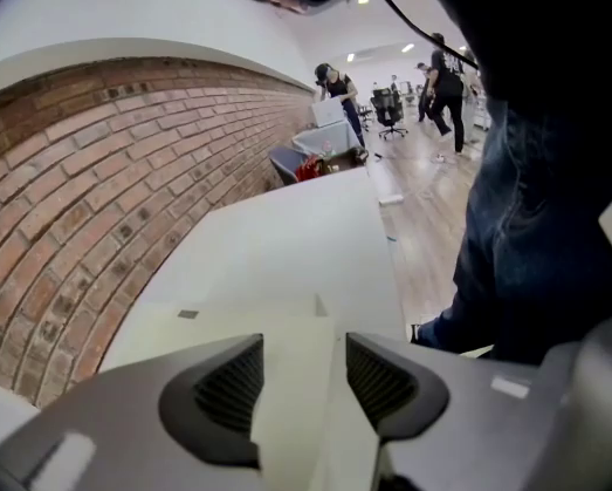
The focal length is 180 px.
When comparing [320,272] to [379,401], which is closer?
[379,401]

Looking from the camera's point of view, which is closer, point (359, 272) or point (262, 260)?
point (359, 272)

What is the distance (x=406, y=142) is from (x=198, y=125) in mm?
3101

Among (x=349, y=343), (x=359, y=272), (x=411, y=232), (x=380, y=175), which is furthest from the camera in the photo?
(x=380, y=175)

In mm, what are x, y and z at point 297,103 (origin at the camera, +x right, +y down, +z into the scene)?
(-111, -1954, 2045)

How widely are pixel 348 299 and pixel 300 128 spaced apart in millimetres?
2356

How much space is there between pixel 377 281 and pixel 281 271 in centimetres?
15.0

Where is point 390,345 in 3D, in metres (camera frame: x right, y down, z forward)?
(0.045, 0.053, 0.081)

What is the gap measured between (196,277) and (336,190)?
1.251 feet

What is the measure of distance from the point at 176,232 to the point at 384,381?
25.90 inches

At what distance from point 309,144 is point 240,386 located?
188.2 centimetres

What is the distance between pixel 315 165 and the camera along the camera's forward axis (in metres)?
0.967

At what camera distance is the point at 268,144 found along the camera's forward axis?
3.904 ft

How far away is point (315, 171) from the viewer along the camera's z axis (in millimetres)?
984

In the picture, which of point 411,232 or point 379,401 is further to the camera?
point 411,232

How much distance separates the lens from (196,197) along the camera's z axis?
0.604 meters

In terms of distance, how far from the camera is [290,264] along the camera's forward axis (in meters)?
0.291

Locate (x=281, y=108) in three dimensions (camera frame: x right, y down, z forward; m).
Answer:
(-0.244, -1.372, 1.496)

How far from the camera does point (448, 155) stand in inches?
71.96

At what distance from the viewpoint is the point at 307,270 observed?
0.269 m

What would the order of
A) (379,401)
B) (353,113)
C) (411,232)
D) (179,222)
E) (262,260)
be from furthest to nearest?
(353,113) → (411,232) → (179,222) → (262,260) → (379,401)

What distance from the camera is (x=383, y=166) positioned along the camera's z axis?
2.011 m

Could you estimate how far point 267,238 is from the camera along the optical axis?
36.7 centimetres
